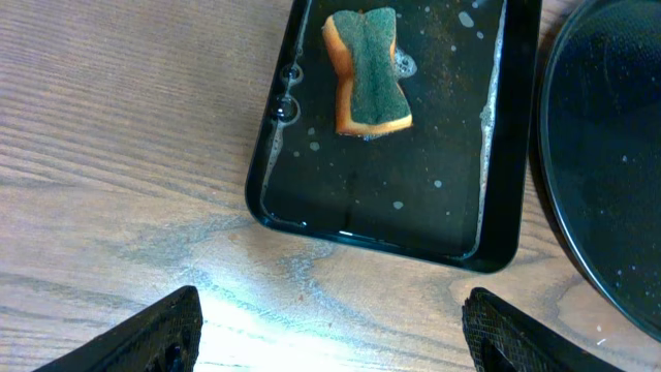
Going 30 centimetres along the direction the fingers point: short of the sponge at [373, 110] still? No.
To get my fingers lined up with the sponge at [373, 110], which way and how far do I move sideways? The left/right gap between the gripper fingers and the sponge at [373, 110] measures 29 millimetres right.
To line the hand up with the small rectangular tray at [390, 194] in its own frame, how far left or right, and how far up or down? To center the small rectangular tray at [390, 194] on the tool axis, the gripper moves 44 millimetres right and 46 millimetres down.
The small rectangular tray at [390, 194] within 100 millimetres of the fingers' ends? No.
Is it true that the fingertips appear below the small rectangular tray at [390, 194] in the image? Yes.
